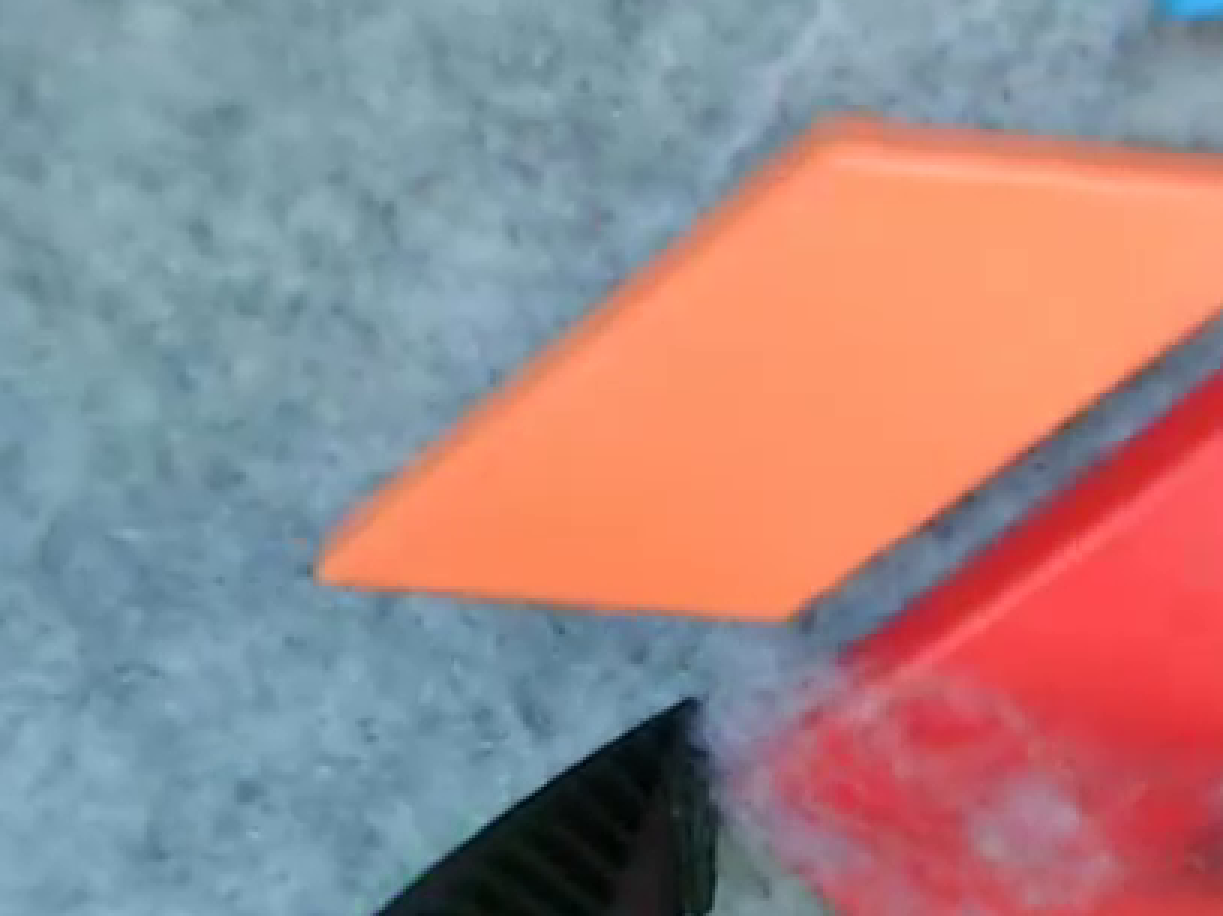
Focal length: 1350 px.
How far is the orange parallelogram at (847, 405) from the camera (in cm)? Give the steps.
Real size ≈ 2.5 cm
Edges: (712, 213), (929, 520)
Size in the image = √((929 − 712)² + (520 − 213)²) = 376 px
Distance from the camera = focal length × real size / size in the image = 1350 × 2.5 / 376 = 9.0 cm
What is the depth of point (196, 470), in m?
0.10
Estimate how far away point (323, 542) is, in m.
0.10
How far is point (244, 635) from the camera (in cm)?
10.9
